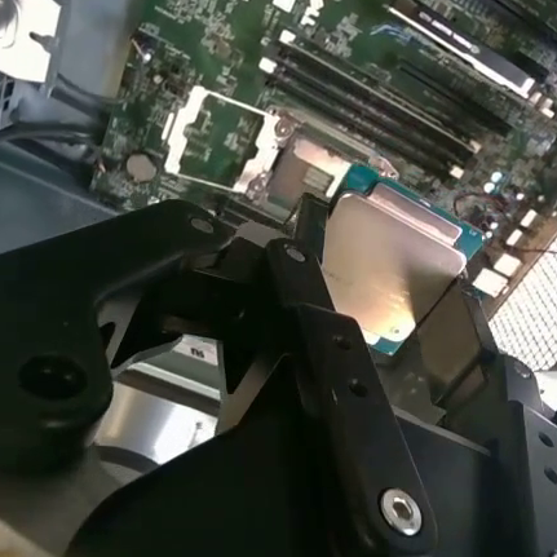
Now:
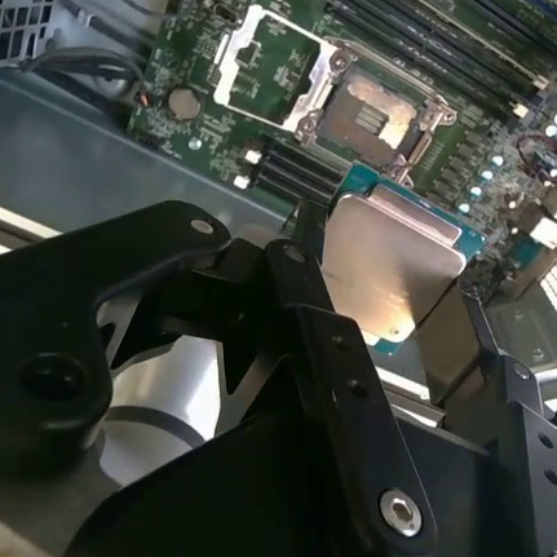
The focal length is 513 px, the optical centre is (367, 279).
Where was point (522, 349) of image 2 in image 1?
hidden
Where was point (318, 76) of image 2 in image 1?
[265, 142]
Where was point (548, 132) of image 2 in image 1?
[486, 189]
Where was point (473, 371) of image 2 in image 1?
on the gripper
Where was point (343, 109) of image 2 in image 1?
[290, 170]
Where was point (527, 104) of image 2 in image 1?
[463, 165]
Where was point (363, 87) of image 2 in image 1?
[309, 150]
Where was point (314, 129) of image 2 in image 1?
[265, 189]
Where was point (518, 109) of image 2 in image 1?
[454, 170]
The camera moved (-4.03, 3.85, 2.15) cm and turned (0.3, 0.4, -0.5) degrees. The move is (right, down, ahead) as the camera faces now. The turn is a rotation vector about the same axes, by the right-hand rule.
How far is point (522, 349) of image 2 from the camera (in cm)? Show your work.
In image 1: hidden, so can't triangulate
Depth ≈ 32.5 cm
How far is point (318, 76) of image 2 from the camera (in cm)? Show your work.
In image 1: (265, 142)
Lens distortion: small
Without the rotation = (265, 142) rotated by (-0.3, -0.4, 0.5) degrees = (263, 144)
Parallax in y = 144 − 76 = 68 px
Pixels from centre = 144 − 279 = -135 px
Depth = (focal length × move down − pixels from centre × move ahead) ÷ parallax = (513 × 3.85 − (-135) × 2.15) ÷ 68 = (1975.05 − (-290.25)) ÷ 68 = 2265.3 ÷ 68 = 33.3 cm
